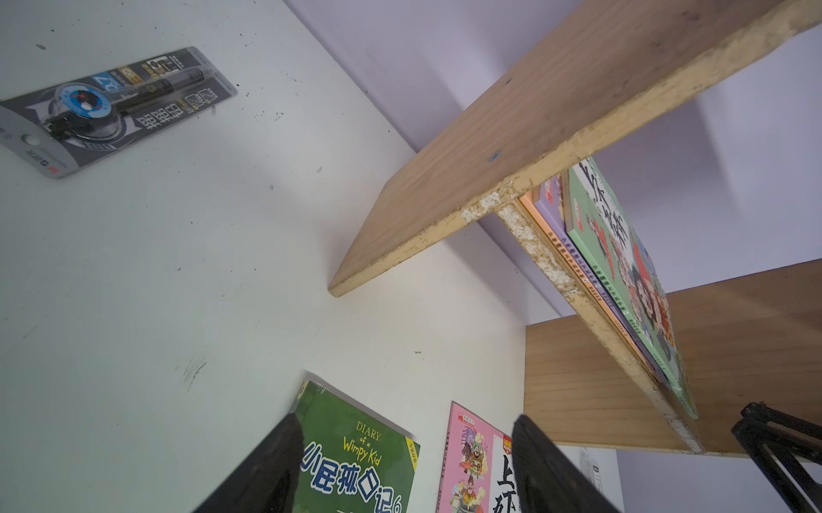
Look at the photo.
- Can you confirm the carded pen pack at column 111, row 106 lies to the right of the end effector? Yes or no?
- No.
- Left or right: where is the orange book at column 528, row 206 relative to the jaws?
- Right.
- Along the gripper's pointing direction, would the orange book at column 528, row 206 lie beyond a 24 cm advance? Yes or no?
- No.
- After going 9.2 cm forward, am I still short of the carded pen pack at column 111, row 106? Yes or no?
- Yes.
